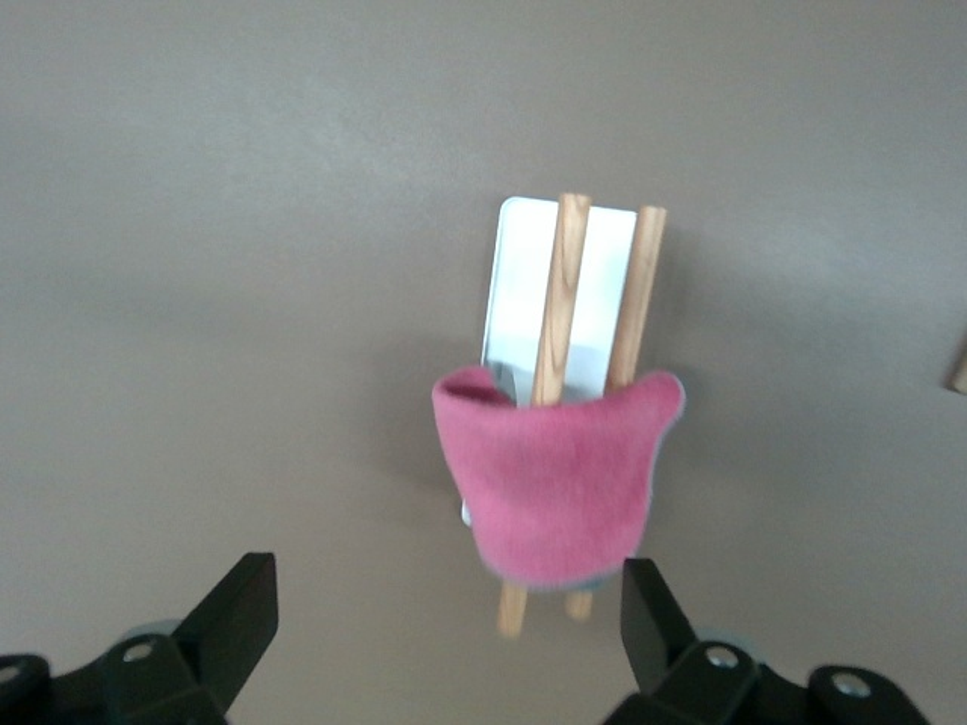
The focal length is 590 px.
the cloth at column 559, row 484 left/right of gripper:
right
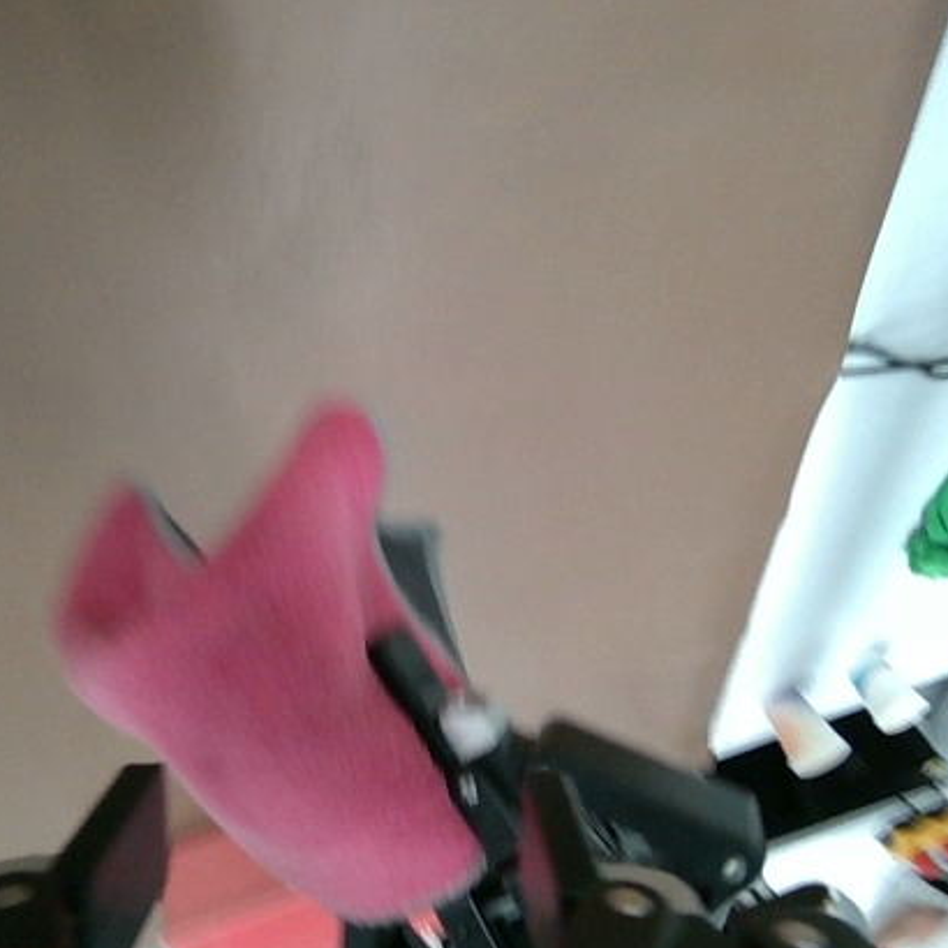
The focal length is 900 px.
the cloth at column 276, row 692 left/right of gripper:
left
